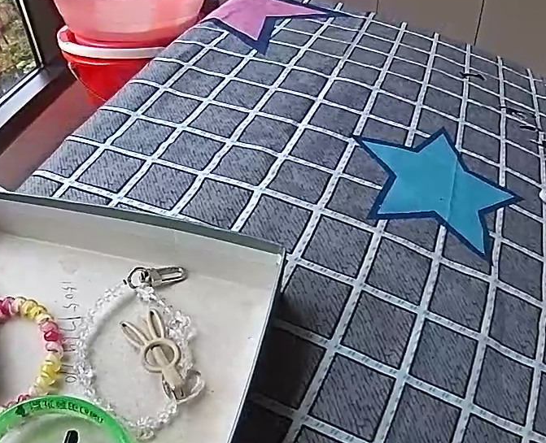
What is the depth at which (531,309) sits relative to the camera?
0.277m

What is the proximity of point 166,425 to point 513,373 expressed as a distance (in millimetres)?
189

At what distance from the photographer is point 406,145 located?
0.374 m

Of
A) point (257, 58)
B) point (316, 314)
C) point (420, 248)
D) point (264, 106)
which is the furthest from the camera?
point (257, 58)

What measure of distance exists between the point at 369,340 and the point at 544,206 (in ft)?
0.673

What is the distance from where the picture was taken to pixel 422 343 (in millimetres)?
254

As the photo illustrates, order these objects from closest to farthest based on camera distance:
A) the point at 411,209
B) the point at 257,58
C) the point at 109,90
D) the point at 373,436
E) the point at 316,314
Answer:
the point at 373,436 → the point at 316,314 → the point at 411,209 → the point at 257,58 → the point at 109,90

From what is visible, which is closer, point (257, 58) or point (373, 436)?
point (373, 436)

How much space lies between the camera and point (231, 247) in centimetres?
25.1

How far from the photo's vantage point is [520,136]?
16.15 inches

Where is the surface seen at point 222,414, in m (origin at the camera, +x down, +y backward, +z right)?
(0.086, -0.213, -0.021)

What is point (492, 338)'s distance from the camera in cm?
26.0

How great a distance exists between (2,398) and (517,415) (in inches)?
10.39

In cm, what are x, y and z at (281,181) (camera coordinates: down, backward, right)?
(-2.6, -32.9, 0.6)

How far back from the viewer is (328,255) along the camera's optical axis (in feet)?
0.949

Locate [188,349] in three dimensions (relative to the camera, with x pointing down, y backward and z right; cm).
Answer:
(6.1, -23.1, -4.0)

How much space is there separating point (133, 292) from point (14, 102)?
101.9 cm

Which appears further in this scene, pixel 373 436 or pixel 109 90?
pixel 109 90

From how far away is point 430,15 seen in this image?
4.199 feet

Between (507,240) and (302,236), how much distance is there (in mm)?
144

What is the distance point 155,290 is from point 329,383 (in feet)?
0.332

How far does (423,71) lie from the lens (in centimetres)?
46.4

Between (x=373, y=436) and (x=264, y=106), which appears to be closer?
(x=373, y=436)
